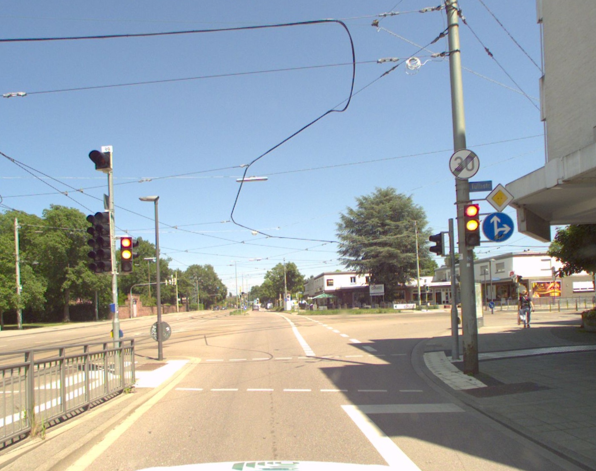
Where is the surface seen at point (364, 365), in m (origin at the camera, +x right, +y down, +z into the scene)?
(1.58, 3.11, 9.83)

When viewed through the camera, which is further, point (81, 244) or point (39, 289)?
point (81, 244)

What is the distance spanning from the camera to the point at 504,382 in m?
7.41

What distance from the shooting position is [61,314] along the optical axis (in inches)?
2069

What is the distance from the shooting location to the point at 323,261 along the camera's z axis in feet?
130

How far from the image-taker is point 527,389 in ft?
22.2

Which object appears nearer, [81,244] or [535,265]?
[81,244]

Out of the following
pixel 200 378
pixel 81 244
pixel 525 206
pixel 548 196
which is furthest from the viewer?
pixel 81 244

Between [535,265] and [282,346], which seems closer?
[282,346]

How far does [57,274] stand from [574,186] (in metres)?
51.6

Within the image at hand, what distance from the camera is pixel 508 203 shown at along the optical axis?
8.84 metres

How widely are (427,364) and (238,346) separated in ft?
24.2

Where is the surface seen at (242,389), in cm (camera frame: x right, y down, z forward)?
(-103, 278, 722)

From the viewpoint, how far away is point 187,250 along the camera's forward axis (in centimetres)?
2768

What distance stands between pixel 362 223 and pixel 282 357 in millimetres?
54592

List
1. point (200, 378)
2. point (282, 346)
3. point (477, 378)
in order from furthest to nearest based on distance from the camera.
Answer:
point (282, 346)
point (200, 378)
point (477, 378)

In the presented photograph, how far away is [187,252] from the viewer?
90.8 feet

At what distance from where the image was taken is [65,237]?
46.7 metres

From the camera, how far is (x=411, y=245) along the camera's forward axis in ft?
200

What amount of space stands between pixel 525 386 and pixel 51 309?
59.6 metres

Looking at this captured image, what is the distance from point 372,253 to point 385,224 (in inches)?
206

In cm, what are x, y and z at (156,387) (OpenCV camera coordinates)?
(-272, 284, 734)

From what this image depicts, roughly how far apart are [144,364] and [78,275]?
43.0m
